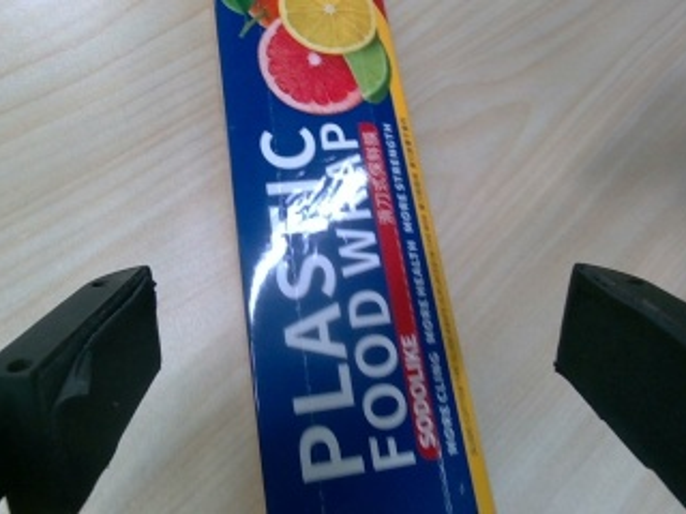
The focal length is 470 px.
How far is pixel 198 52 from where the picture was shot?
181mm

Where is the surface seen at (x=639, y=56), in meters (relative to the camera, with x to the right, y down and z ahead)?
(0.145, -0.098, 0.236)

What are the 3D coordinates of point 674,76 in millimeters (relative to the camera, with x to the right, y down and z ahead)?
(162, -89, 238)

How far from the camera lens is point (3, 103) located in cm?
15.7

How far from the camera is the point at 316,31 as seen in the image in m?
0.13

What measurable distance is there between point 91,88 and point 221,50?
7.3 cm

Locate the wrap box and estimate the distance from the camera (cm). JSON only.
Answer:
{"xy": [346, 322], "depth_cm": 11.2}

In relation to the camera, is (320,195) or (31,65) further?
(31,65)

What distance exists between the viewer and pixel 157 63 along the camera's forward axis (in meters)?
0.17

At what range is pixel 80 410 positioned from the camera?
0.214 feet

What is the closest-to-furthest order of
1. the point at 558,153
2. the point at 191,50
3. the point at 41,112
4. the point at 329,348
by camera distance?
1. the point at 329,348
2. the point at 41,112
3. the point at 191,50
4. the point at 558,153

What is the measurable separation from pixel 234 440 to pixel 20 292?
0.08 metres

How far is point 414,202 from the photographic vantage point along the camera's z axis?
0.412 feet

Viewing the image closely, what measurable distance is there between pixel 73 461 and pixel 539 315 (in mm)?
166

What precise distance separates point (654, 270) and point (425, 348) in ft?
0.47

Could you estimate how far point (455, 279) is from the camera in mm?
180

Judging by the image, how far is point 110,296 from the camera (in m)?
0.08

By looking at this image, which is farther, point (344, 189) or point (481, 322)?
point (481, 322)
